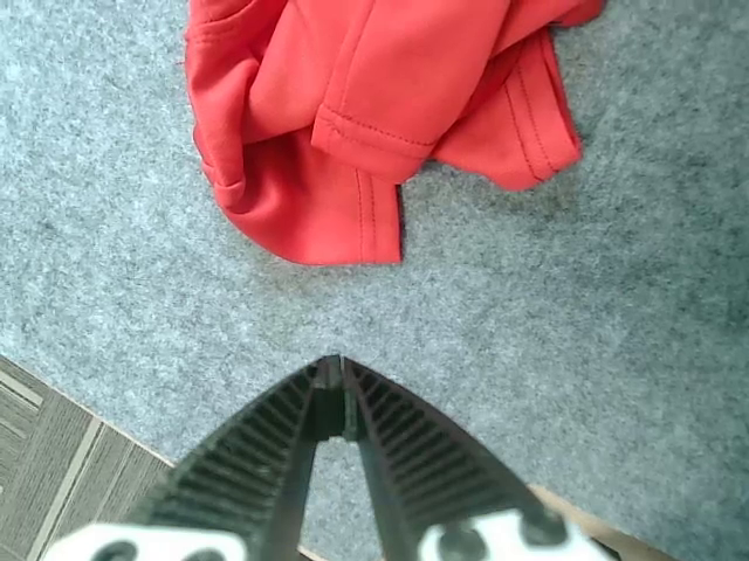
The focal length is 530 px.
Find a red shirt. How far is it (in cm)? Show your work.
Location: (323, 99)
Edge pixels: (196, 132), (574, 132)
Size in pixels = 574 - 196 = 378 px
True size ~ 14.5 cm
Distance = focal length * true size / size in pixels = 530 * 14.5 / 378 = 20.3 cm
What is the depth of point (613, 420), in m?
0.227
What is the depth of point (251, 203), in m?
0.220
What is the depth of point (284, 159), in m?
0.240
